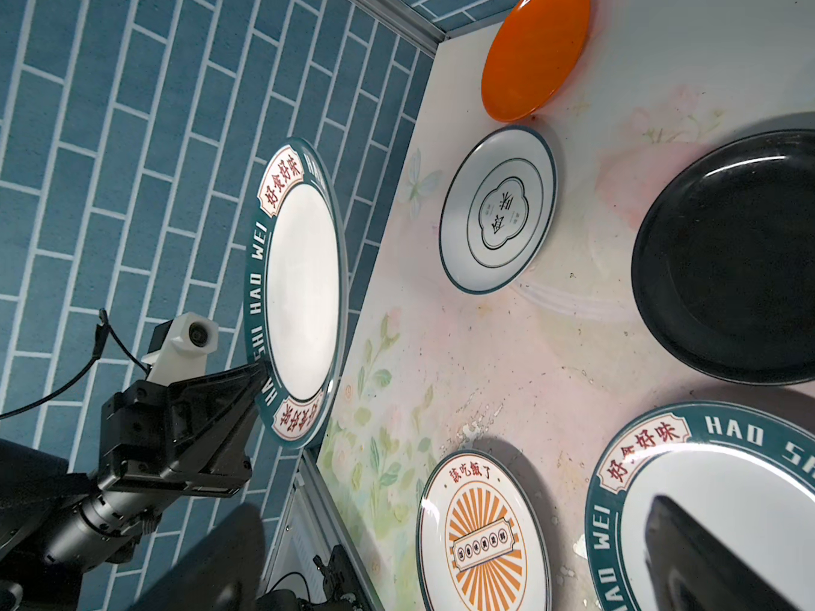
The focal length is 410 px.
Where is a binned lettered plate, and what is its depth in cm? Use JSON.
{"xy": [295, 260], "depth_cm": 27.8}
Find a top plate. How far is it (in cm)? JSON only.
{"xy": [503, 187], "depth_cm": 46.4}
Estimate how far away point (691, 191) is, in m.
0.291
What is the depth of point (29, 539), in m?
0.267
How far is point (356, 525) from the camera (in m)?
0.587
